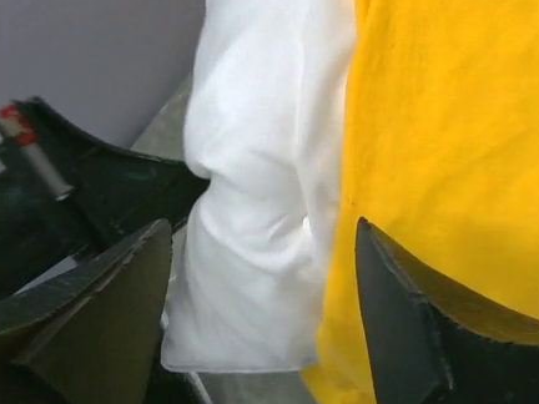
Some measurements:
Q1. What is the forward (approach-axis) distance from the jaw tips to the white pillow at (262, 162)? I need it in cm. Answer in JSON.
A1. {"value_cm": 6.3}

